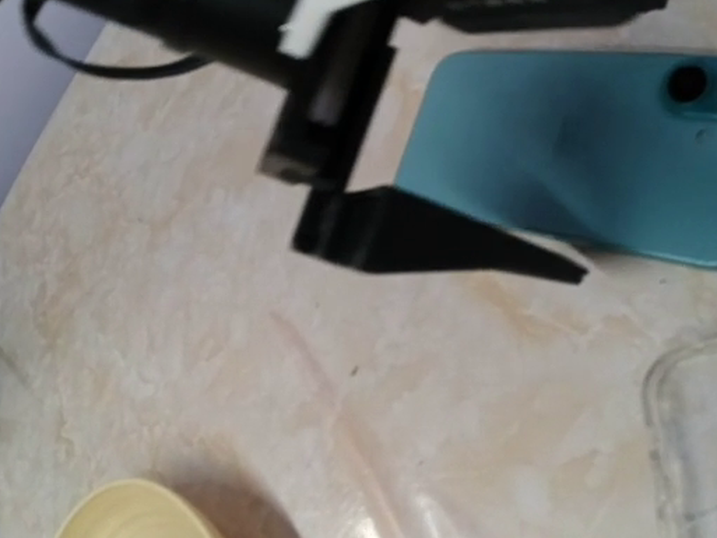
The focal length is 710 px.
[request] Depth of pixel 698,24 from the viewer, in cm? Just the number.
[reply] 22.6
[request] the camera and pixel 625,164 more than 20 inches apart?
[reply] no
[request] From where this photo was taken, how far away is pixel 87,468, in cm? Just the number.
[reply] 40.8
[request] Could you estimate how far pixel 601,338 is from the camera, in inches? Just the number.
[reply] 8.7
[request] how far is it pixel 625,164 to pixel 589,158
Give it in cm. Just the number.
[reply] 1.4
